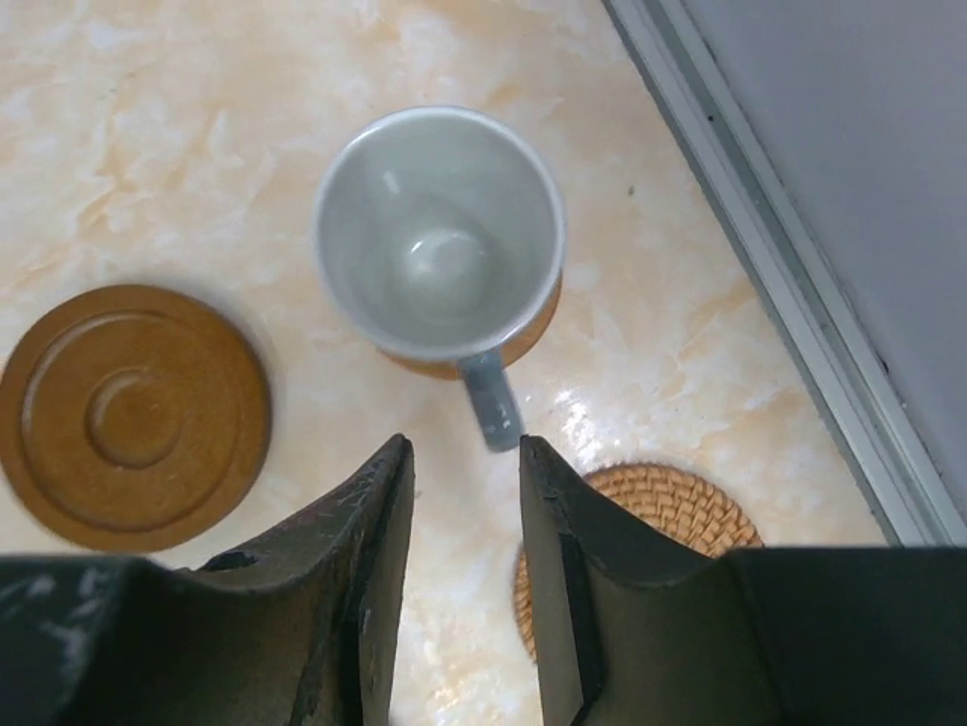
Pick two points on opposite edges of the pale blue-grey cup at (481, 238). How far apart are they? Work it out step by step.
Actual size ≈ 6.5 cm
Edges: (382, 349), (546, 167)
Apparent size = sqrt((546 - 382)^2 + (349 - 167)^2) = 245 px
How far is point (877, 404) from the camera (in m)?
0.265
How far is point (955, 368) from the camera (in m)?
0.235
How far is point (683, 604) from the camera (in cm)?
4.3
